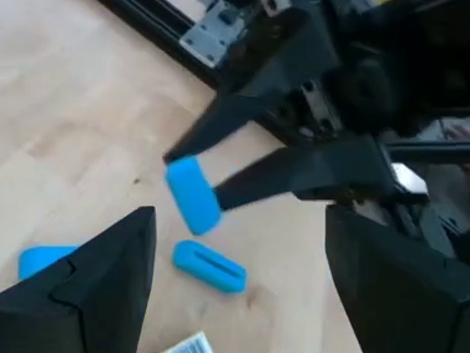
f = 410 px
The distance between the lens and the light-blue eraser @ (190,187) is 12.7 centimetres.
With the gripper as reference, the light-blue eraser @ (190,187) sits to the left.
